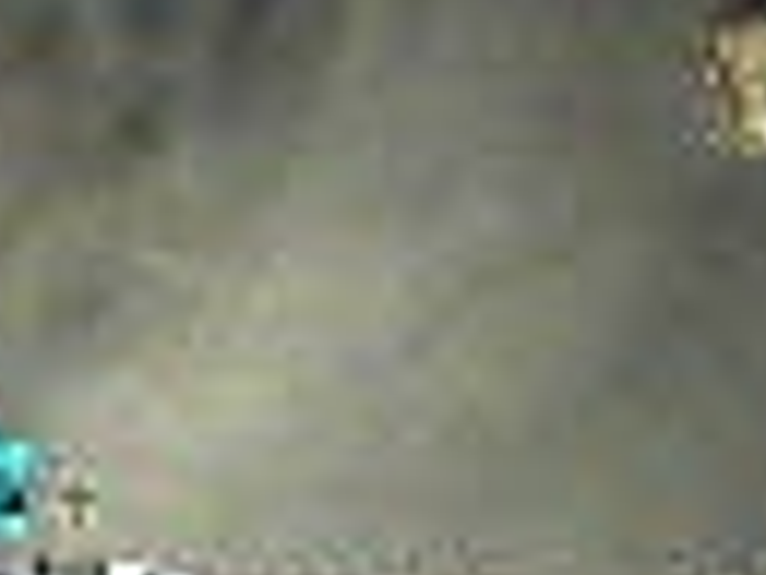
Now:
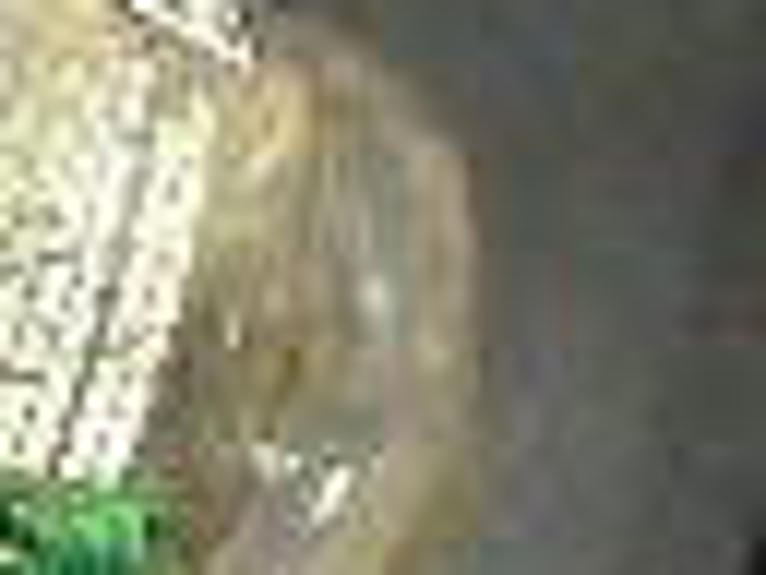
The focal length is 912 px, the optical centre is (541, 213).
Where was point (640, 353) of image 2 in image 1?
out of view
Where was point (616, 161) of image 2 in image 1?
out of view
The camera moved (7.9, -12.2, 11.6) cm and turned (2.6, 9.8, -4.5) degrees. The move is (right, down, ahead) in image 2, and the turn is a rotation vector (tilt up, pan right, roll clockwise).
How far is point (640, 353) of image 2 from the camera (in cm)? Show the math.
Same point in image 1: out of view, so can't triangulate
Depth by eye ~ 41.2 cm
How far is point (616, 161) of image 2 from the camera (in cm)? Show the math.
Same point in image 1: out of view, so can't triangulate
Depth by eye ~ 40.6 cm
